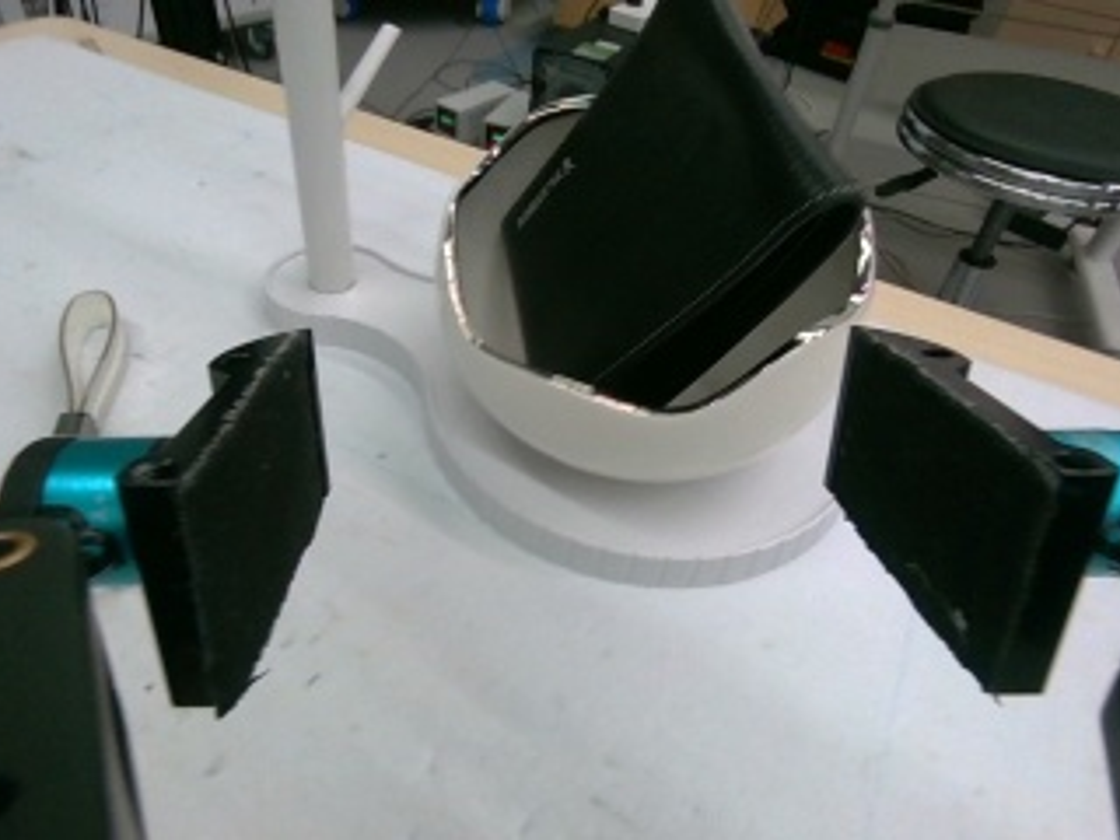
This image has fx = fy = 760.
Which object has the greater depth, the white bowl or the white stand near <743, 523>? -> The white stand.
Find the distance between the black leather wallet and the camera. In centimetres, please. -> Approx. 20.5 cm.
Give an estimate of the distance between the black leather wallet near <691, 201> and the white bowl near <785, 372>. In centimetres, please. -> Approx. 5.3 cm.
